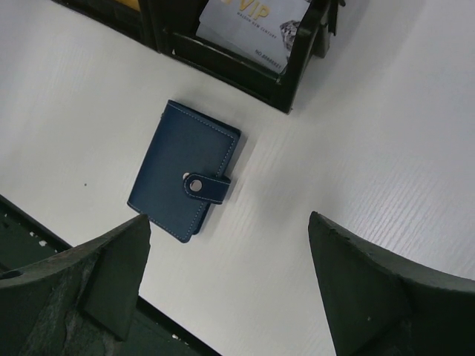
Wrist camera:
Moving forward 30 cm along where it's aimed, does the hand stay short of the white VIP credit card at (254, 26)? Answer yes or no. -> no
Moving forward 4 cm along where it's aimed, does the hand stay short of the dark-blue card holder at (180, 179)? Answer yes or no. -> yes
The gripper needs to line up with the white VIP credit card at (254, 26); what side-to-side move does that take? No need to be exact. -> right 2 cm
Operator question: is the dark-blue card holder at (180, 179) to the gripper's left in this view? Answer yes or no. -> yes
